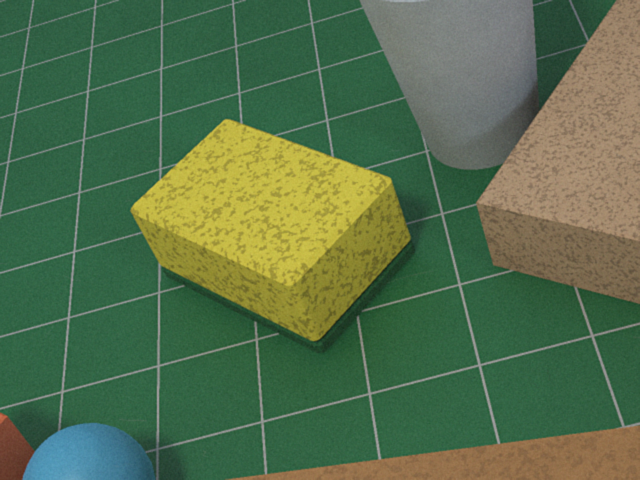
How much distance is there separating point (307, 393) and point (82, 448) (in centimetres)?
8.4

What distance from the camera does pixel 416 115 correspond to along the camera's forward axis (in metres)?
0.471

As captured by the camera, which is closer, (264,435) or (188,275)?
(264,435)

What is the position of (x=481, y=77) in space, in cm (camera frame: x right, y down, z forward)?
(5.9, -5.9, 43.9)

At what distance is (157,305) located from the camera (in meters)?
0.475

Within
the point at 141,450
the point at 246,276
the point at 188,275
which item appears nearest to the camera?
the point at 141,450

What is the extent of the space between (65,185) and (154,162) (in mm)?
43

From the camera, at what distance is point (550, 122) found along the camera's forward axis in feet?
1.420

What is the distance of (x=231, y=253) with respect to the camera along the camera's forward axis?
425mm

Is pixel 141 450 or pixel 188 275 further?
pixel 188 275

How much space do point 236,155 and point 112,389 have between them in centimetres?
9.9

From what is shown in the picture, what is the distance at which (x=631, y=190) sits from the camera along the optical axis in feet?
1.306

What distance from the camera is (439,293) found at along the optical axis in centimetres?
43.7

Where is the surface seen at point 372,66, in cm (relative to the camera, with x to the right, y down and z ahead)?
(2.4, -7.8, 54.4)

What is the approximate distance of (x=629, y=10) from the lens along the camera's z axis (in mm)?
465

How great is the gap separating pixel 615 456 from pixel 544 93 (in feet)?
1.120

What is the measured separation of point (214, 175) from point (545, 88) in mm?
144

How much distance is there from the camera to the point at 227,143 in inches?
18.46

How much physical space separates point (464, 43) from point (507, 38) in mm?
18

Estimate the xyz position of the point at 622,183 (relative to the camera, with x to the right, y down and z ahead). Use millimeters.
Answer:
(100, -19, 401)

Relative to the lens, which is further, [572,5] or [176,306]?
[572,5]

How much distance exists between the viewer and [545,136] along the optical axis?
0.428 m

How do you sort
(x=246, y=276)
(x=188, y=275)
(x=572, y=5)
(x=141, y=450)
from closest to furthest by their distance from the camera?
(x=141, y=450) < (x=246, y=276) < (x=188, y=275) < (x=572, y=5)
